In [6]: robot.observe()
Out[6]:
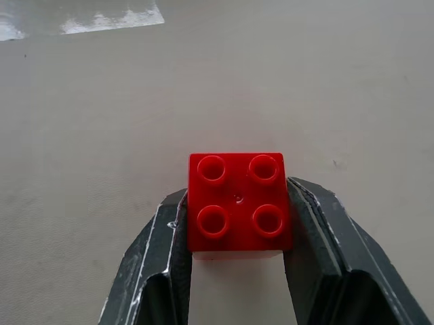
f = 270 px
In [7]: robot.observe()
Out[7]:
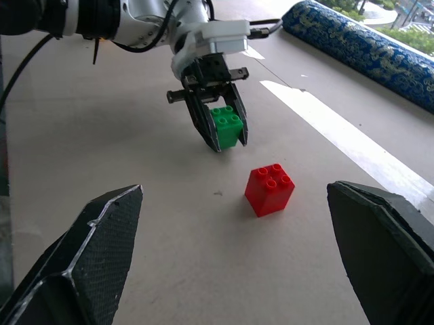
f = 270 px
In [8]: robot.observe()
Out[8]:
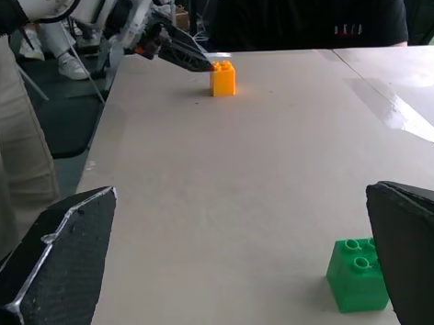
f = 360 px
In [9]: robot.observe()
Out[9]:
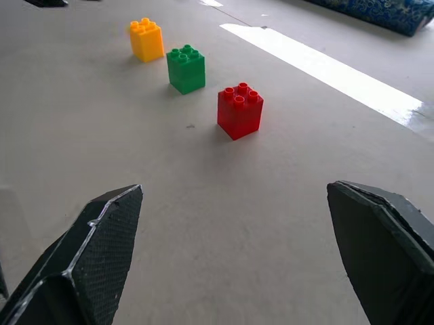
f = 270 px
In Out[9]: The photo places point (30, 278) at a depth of 5.6 cm.
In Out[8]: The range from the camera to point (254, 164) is 36.1 cm.
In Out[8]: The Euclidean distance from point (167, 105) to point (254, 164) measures 16.8 cm.
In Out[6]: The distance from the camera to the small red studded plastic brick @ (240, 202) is 8.1 cm.
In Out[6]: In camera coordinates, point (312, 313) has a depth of 6.4 cm.
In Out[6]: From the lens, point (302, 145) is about 12.8 cm away.
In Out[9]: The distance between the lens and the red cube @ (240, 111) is 21.5 cm.
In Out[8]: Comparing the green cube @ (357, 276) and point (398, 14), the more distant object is point (398, 14).
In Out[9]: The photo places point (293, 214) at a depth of 18.6 cm.
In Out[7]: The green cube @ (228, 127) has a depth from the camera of 26.8 cm.
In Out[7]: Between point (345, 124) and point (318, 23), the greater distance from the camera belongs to point (318, 23).
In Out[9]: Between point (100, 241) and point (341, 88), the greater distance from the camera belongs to point (341, 88).
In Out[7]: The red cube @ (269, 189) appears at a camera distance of 21.7 cm.
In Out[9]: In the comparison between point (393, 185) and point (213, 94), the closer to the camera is point (393, 185).
